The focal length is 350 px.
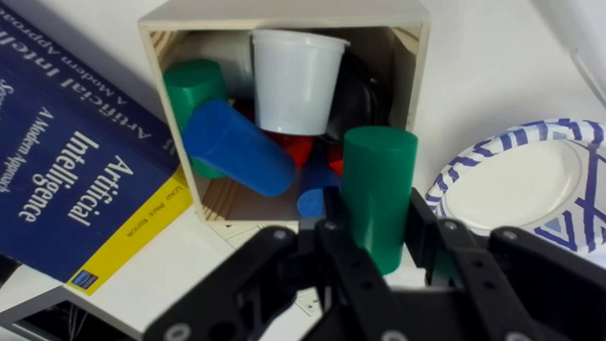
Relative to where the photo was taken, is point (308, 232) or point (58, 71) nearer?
point (308, 232)

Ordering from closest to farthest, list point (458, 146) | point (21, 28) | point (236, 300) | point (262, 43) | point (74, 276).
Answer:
point (236, 300) → point (262, 43) → point (21, 28) → point (458, 146) → point (74, 276)

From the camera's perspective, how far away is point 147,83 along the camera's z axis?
24.0cm

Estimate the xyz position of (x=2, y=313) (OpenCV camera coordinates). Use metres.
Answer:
(-0.384, 0.180, 0.441)

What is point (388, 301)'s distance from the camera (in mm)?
81

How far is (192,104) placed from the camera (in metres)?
0.17

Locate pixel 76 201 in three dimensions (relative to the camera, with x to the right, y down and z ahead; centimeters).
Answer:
(-16.6, 2.2, 25.2)

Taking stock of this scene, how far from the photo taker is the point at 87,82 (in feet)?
0.73

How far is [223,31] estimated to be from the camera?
0.18 m

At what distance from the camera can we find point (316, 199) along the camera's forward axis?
21.4 centimetres

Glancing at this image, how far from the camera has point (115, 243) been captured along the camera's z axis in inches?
10.97

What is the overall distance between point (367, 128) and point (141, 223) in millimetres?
195

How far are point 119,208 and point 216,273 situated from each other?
190 millimetres

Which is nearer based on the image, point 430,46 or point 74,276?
point 430,46

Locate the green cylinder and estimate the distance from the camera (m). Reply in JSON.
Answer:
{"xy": [377, 201], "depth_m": 0.144}

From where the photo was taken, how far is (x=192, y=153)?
0.16 metres

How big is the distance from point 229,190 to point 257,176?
0.07 m

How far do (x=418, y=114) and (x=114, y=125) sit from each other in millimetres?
204

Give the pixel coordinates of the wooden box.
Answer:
[283,12]
